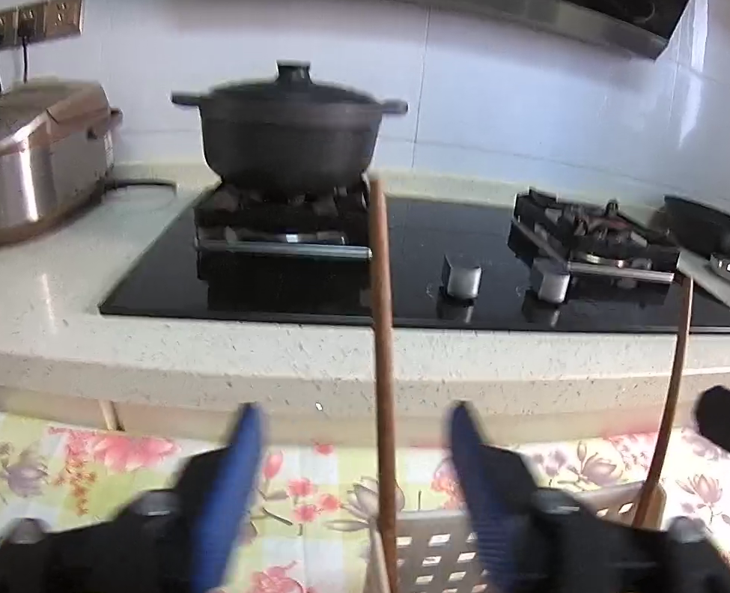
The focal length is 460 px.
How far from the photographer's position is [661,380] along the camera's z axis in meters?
0.37

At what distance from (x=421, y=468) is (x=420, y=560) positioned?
0.667ft

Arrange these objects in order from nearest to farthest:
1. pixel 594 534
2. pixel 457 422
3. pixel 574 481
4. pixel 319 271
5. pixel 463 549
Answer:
pixel 594 534
pixel 457 422
pixel 463 549
pixel 574 481
pixel 319 271

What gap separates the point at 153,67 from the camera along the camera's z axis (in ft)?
2.39

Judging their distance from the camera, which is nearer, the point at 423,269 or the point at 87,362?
the point at 87,362

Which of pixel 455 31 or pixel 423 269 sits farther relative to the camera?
pixel 455 31

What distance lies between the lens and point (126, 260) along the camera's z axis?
48.1 centimetres

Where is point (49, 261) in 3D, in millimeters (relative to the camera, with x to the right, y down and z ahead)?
(-379, -43, 462)

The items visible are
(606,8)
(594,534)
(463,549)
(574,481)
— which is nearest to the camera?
(594,534)

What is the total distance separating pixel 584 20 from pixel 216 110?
0.66 meters

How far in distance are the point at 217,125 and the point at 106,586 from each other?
1.658ft

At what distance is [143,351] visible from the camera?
0.33 m

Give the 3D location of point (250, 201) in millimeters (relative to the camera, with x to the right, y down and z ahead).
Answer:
(-134, -112, 523)

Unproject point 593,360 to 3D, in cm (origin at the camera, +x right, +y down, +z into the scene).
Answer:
(20.8, 5.8, 38.2)

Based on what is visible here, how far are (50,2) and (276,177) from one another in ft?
2.32

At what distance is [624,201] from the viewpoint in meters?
0.93

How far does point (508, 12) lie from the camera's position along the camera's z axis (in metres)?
0.67

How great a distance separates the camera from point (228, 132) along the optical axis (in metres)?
0.48

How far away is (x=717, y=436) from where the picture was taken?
0.12 metres

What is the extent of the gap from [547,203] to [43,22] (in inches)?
39.84

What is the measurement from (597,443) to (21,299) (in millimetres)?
612

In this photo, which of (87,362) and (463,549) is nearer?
(463,549)

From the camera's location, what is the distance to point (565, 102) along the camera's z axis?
822 mm
